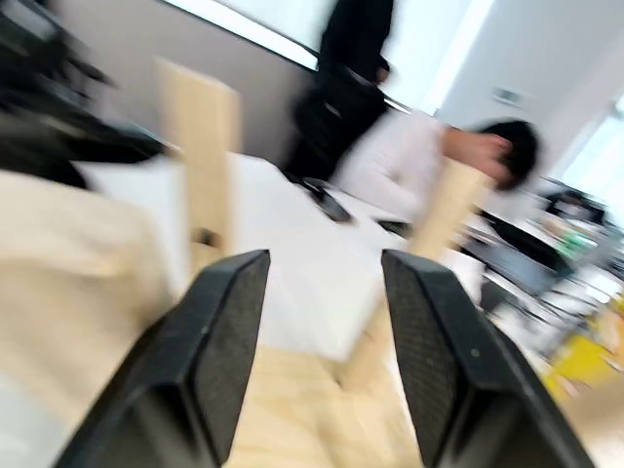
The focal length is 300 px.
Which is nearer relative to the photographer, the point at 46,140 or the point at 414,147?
the point at 46,140

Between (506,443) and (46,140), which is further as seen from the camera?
(46,140)

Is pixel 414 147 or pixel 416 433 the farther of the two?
pixel 414 147

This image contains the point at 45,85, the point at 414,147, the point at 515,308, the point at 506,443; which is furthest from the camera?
the point at 414,147

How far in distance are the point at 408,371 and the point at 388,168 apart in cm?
87.1

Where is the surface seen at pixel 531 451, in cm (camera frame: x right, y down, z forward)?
(3.5, 3.3, 4.8)

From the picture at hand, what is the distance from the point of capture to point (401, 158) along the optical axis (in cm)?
90.1

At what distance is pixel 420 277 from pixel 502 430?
3.2 cm

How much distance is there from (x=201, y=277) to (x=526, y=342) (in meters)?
0.68

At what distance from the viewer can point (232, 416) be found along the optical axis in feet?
0.23

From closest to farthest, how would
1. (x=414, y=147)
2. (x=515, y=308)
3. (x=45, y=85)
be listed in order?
(x=45, y=85) → (x=515, y=308) → (x=414, y=147)

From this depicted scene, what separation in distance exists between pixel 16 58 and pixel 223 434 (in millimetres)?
217

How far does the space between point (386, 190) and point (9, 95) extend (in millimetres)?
806

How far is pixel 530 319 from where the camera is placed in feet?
2.13

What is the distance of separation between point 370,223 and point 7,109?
0.70m

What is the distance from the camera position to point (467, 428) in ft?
0.18

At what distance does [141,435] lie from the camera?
5.1 cm

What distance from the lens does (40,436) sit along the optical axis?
7.75 inches

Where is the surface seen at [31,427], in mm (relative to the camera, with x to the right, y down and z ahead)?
(-195, 123, 199)

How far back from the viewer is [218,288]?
0.07 m

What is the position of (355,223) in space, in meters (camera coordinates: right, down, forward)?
(0.097, -0.061, 0.735)

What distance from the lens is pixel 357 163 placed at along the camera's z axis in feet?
2.93

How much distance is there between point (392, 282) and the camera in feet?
0.29
